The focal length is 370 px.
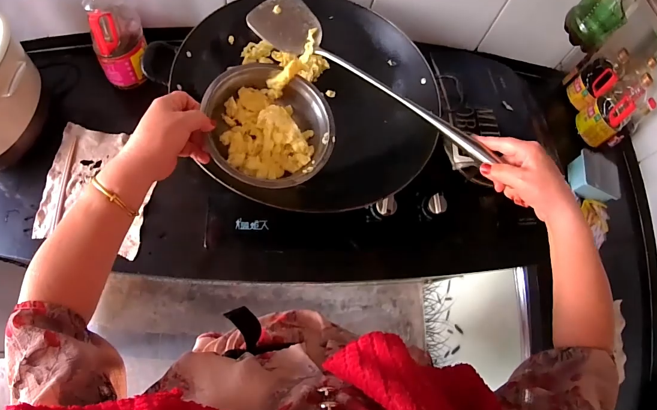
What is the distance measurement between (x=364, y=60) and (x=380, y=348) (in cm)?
51.5

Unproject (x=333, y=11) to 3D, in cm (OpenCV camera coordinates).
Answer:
(1.7, -36.1, 62.6)

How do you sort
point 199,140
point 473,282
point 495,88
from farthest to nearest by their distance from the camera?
point 473,282, point 495,88, point 199,140

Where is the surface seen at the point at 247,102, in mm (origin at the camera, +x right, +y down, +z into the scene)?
(-103, -131, 454)

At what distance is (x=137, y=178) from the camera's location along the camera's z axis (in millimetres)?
325

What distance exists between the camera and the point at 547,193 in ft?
1.14

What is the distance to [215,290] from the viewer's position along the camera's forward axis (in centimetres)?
136.2

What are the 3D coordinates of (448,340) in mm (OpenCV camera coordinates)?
(415, 464, 1158)

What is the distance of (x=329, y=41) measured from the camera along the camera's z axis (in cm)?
63.2

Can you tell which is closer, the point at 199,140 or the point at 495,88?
the point at 199,140

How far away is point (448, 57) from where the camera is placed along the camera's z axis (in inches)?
31.12

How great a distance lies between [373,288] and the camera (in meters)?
1.48

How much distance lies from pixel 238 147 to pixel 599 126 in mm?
934

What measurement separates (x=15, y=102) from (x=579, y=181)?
1222 mm

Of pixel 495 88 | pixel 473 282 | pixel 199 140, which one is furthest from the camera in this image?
pixel 473 282

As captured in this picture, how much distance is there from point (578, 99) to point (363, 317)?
43.98 inches

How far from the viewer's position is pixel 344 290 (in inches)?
56.87

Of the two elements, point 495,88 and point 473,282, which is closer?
point 495,88

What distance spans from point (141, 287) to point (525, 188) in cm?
135.7

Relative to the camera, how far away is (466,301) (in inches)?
41.59

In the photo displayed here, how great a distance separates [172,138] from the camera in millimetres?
346

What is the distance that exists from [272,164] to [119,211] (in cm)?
19.7
